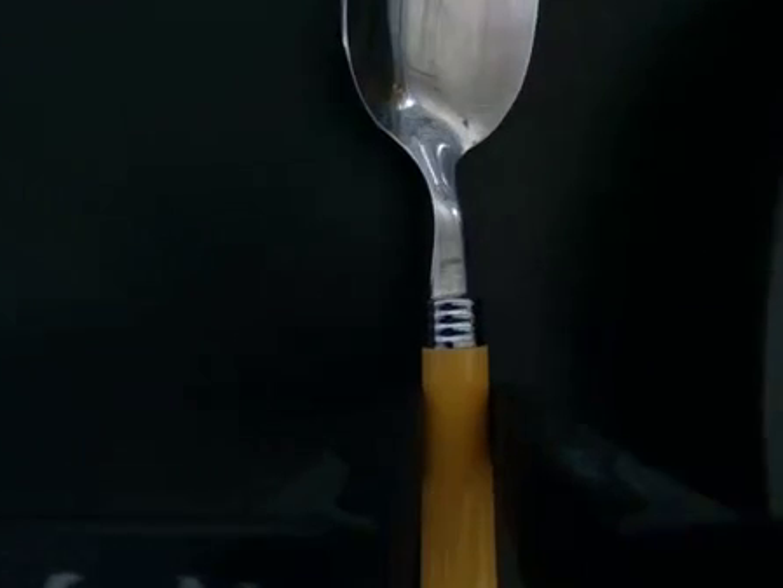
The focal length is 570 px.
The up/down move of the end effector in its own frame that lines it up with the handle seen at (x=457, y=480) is 0.9 cm down.
